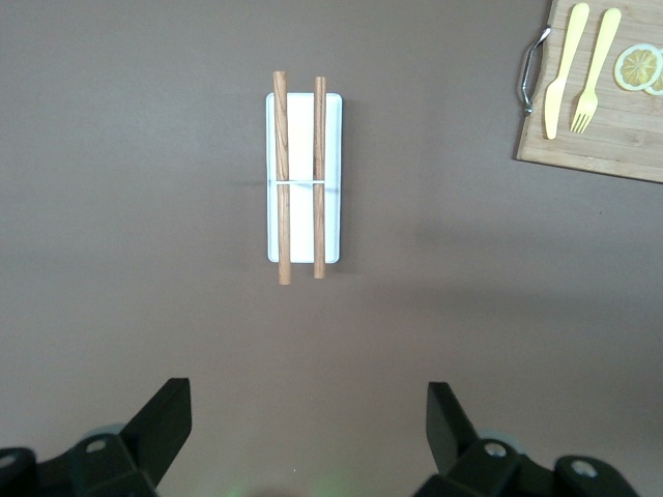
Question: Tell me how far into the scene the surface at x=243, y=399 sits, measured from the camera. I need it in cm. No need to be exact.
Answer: 65cm

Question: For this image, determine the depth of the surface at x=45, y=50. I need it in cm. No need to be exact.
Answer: 55cm

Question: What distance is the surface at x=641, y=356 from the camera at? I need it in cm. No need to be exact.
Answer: 64cm

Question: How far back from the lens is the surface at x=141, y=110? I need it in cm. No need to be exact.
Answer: 57cm

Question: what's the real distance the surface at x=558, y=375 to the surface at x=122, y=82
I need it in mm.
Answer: 795mm

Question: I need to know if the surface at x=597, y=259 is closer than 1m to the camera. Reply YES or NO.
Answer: YES

